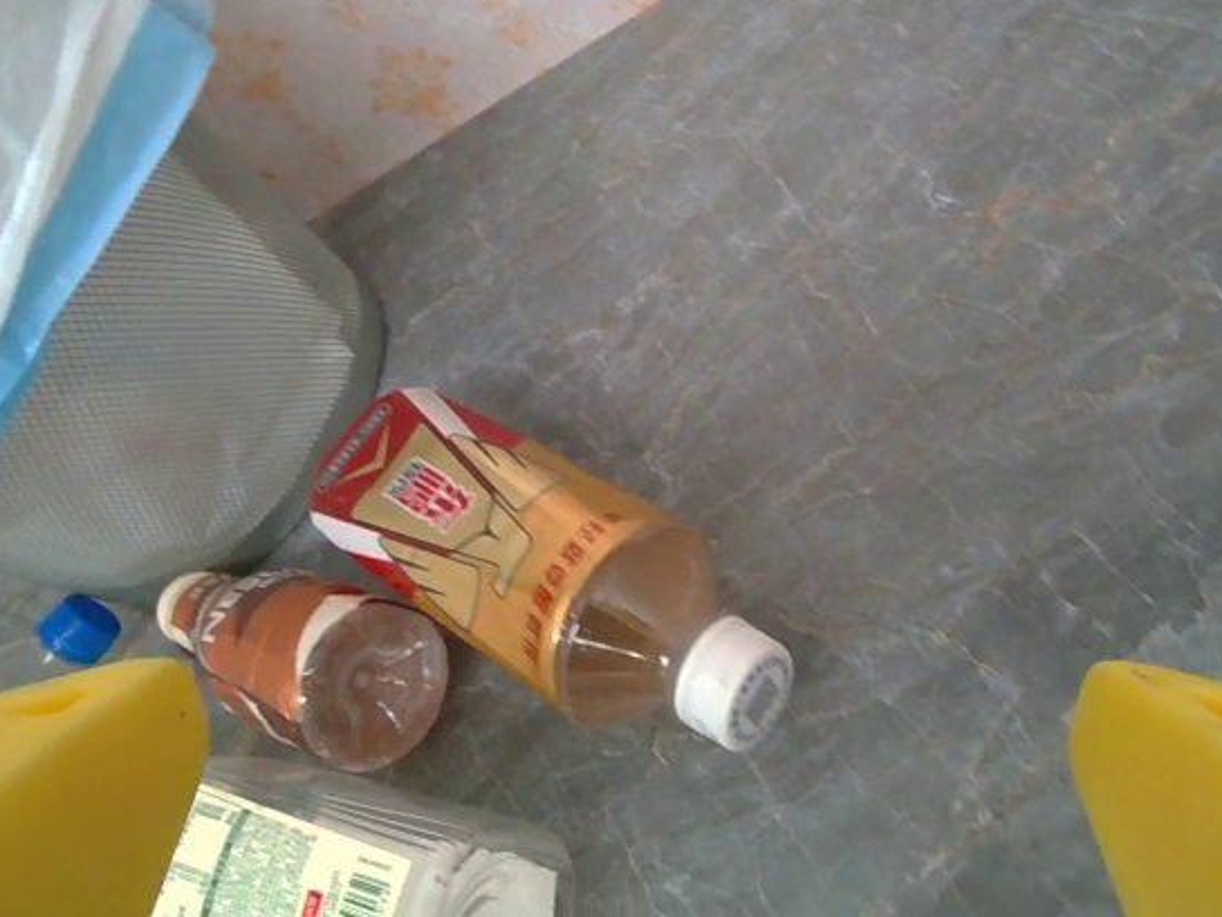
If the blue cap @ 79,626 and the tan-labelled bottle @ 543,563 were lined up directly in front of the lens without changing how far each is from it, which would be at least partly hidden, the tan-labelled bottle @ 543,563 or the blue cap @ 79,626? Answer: The blue cap
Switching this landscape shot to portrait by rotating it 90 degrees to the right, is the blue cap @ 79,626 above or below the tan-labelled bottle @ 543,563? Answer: Above
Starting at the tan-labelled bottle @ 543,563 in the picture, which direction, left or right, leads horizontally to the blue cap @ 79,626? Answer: Left
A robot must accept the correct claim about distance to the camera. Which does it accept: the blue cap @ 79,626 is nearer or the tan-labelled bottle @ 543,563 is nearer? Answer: The tan-labelled bottle is nearer
